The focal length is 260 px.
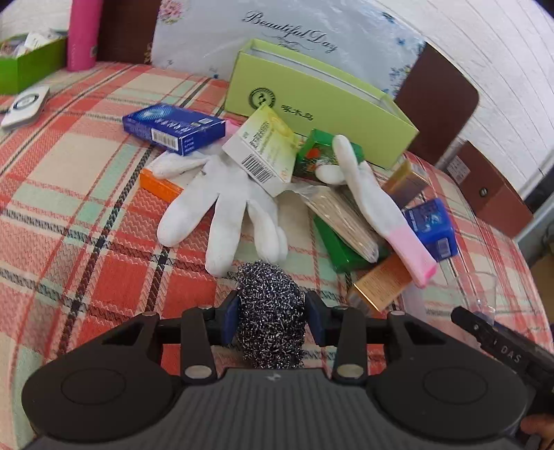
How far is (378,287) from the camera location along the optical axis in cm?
18.9

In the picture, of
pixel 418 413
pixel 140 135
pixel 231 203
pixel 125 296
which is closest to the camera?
pixel 418 413

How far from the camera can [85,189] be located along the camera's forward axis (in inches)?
6.83

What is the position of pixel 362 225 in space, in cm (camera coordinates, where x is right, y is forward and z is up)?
(7.5, 20.9, 0.7)

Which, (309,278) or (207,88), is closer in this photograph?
(309,278)

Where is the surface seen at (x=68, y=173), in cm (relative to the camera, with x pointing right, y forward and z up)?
(-18.5, 17.4, 5.5)

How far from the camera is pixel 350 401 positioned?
48mm

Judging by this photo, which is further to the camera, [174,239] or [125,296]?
[174,239]

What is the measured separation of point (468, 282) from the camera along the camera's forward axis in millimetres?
299

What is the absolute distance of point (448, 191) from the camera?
0.456 meters

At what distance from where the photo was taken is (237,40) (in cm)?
35.3

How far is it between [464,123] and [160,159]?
63.7 cm

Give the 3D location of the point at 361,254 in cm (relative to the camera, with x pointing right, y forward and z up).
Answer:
(7.1, 19.9, -1.6)

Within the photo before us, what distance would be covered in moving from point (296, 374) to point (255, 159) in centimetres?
17.6

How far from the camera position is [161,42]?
338 mm

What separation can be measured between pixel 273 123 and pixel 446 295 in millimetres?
290

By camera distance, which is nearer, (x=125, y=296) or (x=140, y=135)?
(x=125, y=296)

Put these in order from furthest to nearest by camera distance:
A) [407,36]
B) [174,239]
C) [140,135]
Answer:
[407,36], [140,135], [174,239]

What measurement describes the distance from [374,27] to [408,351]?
1.633 feet

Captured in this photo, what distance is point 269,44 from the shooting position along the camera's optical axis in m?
0.357

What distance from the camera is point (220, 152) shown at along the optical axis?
0.709 feet

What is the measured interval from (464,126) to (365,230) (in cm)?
51.6

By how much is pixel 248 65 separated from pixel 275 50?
0.157 metres
